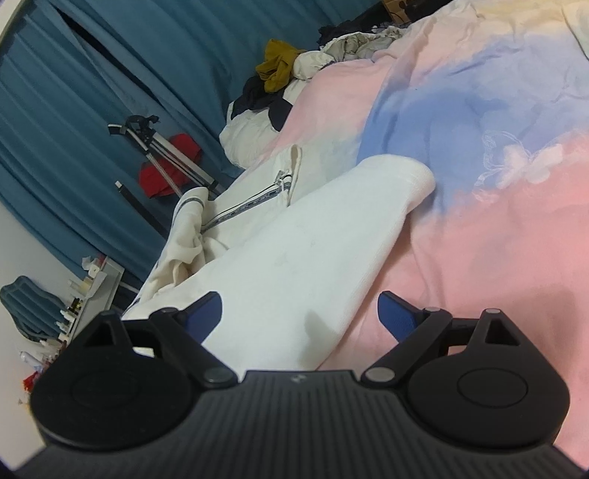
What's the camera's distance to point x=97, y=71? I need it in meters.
About 1.135 m.

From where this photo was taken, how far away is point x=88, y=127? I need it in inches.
About 51.2 in.

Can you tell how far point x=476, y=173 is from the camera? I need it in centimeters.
About 19.5 cm.

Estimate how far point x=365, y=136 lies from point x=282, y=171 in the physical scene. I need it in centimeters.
About 16.1 cm.

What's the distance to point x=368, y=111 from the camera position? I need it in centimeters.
About 34.8 cm.

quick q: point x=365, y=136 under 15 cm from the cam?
No.

